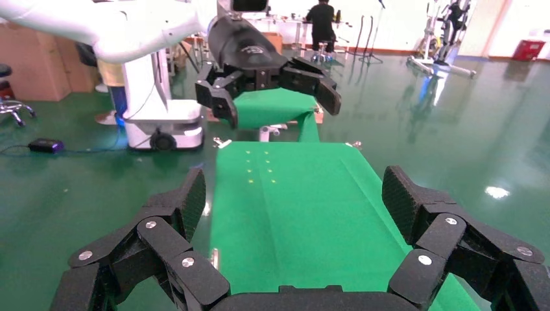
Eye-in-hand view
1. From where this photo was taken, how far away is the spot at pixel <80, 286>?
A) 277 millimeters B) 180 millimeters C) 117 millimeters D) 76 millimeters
D
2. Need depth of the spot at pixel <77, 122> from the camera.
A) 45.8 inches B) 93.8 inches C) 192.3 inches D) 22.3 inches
B
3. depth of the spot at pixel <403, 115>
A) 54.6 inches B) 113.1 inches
B
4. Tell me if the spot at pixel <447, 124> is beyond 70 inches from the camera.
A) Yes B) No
A
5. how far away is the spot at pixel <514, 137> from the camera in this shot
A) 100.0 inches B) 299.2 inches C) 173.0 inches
A
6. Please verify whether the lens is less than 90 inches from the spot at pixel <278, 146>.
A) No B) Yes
B
